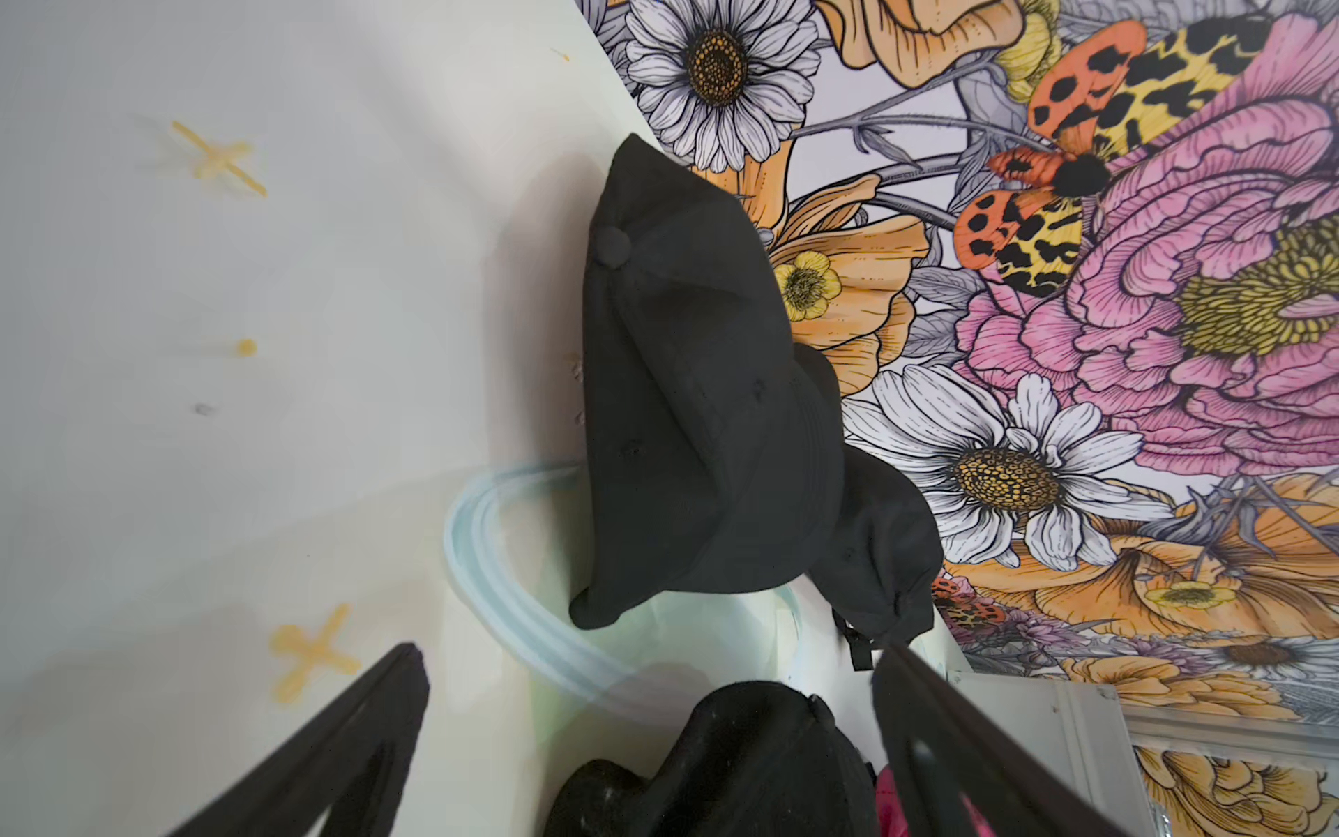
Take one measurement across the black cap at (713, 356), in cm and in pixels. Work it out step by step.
Physical size: about 17.8 cm
Edges: (704, 591), (721, 190)
Size in the image = sqrt((721 - 704)^2 + (591 - 190)^2) = 401 px
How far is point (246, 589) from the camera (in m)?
0.12
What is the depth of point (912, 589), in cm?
34.2
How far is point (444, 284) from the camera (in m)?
0.18
